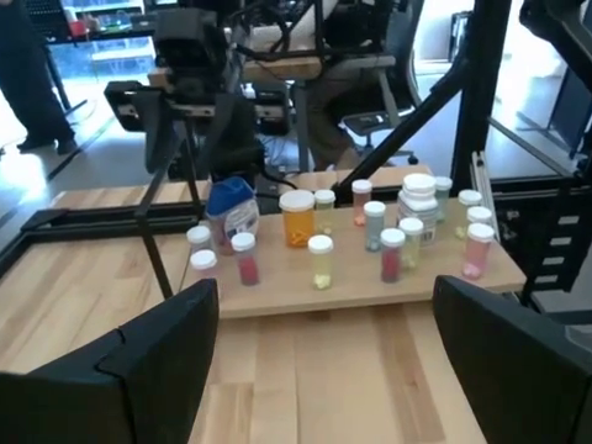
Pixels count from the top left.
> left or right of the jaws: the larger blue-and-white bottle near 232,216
It's left for the larger blue-and-white bottle near 232,216.
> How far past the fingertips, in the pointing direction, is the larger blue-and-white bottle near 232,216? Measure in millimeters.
373 millimeters in the pointing direction.
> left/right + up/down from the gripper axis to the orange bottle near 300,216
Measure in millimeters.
You'd move 3 millimeters right and 106 millimeters down.
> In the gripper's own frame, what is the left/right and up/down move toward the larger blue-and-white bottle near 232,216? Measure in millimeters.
Shift 81 millimeters left and 103 millimeters down.
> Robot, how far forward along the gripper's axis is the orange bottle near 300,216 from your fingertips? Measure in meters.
The orange bottle near 300,216: 0.382 meters.
